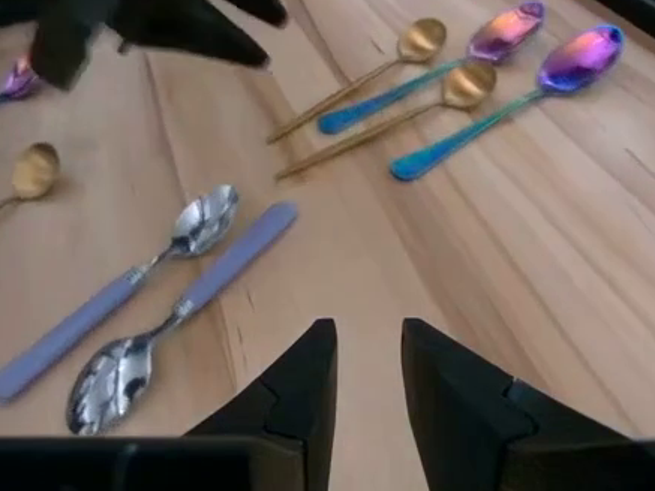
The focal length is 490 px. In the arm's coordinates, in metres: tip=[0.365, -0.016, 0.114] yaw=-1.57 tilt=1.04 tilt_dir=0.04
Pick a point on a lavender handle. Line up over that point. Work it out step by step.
Lavender handle: pixel (18, 374)
Where the gripper would land: (378, 482)
Error right in the picture ~ -0.179 m
Error up in the picture ~ 0.052 m
Picture right, in the arm's axes = (cos(yaw), sin(yaw)) = (cos(-1.57), sin(-1.57)) = (0.001, -1.000)
Picture up, in the arm's axes = (-sin(yaw), cos(yaw)) = (1.000, 0.001)
Move = error right * picture right + error up * picture up = -0.179 * (0.001, -1.000) + 0.052 * (1.000, 0.001) = (0.052, 0.179) m
Goal = tip + move = (0.365, -0.016) + (0.052, 0.179) = (0.417, 0.163) m
Distance to move = sqrt(0.052**2 + 0.179**2) = 0.186 m
Already lined up (within 0.02 m)? 0.186 >= 0.02, so no
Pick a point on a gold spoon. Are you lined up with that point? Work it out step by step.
Gold spoon: pixel (420, 42)
Where the gripper would land: (378, 482)
Error right in the picture ~ 0.054 m
Error up in the picture ~ 0.323 m
Picture right, in the arm's axes = (cos(yaw), sin(yaw)) = (cos(-1.57), sin(-1.57)) = (0.001, -1.000)
Picture up, in the arm's axes = (-sin(yaw), cos(yaw)) = (1.000, 0.001)
Move = error right * picture right + error up * picture up = 0.054 * (0.001, -1.000) + 0.323 * (1.000, 0.001) = (0.323, -0.054) m
Goal = tip + move = (0.365, -0.016) + (0.323, -0.054) = (0.688, -0.070) m
Distance to move = sqrt(0.323**2 + (-0.054)**2) = 0.327 m
Lined up (within 0.02 m)? 0.327 >= 0.02, so no
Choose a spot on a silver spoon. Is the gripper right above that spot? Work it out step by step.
Silver spoon: pixel (204, 220)
Where the gripper would land: (378, 482)
Error right in the picture ~ -0.093 m
Error up in the picture ~ 0.140 m
Picture right, in the arm's axes = (cos(yaw), sin(yaw)) = (cos(-1.57), sin(-1.57)) = (0.001, -1.000)
Picture up, in the arm's axes = (-sin(yaw), cos(yaw)) = (1.000, 0.001)
Move = error right * picture right + error up * picture up = -0.093 * (0.001, -1.000) + 0.140 * (1.000, 0.001) = (0.140, 0.093) m
Goal = tip + move = (0.365, -0.016) + (0.140, 0.093) = (0.505, 0.077) m
Distance to move = sqrt(0.140**2 + 0.093**2) = 0.168 m
Lined up (within 0.02 m)? 0.168 >= 0.02, so no
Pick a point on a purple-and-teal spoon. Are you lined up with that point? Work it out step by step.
Purple-and-teal spoon: pixel (21, 84)
Where the gripper would land: (378, 482)
Error right in the picture ~ -0.276 m
Error up in the picture ~ 0.308 m
Picture right, in the arm's axes = (cos(yaw), sin(yaw)) = (cos(-1.57), sin(-1.57)) = (0.001, -1.000)
Picture up, in the arm's axes = (-sin(yaw), cos(yaw)) = (1.000, 0.001)
Move = error right * picture right + error up * picture up = -0.276 * (0.001, -1.000) + 0.308 * (1.000, 0.001) = (0.308, 0.276) m
Goal = tip + move = (0.365, -0.016) + (0.308, 0.276) = (0.673, 0.260) m
Distance to move = sqrt(0.308**2 + 0.276**2) = 0.414 m
Lined up (within 0.02 m)? 0.414 >= 0.02, so no
